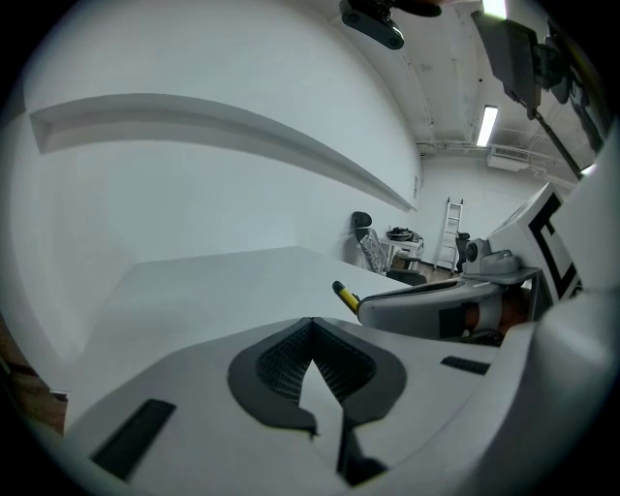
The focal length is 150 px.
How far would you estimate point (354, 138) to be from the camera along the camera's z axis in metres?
1.046

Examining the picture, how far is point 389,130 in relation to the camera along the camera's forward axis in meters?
1.510

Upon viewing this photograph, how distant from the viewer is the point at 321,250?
127.7 centimetres

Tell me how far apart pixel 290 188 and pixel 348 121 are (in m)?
0.778

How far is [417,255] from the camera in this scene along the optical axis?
189.3 cm

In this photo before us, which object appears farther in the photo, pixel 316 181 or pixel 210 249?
pixel 316 181

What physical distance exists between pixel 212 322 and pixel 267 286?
220 mm

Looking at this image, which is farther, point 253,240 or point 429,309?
point 253,240

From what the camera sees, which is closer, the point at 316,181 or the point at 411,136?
the point at 316,181

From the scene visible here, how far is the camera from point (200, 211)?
612mm

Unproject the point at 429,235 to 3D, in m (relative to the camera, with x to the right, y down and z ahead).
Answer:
(3.102, -0.274, 3.174)

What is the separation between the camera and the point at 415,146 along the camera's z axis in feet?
8.214

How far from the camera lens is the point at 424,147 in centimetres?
257.7

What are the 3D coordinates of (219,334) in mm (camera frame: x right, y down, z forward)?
(-193, 188, 254)

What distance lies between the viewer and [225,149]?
24.09 inches

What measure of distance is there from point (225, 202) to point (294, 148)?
585mm

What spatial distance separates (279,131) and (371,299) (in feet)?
3.141
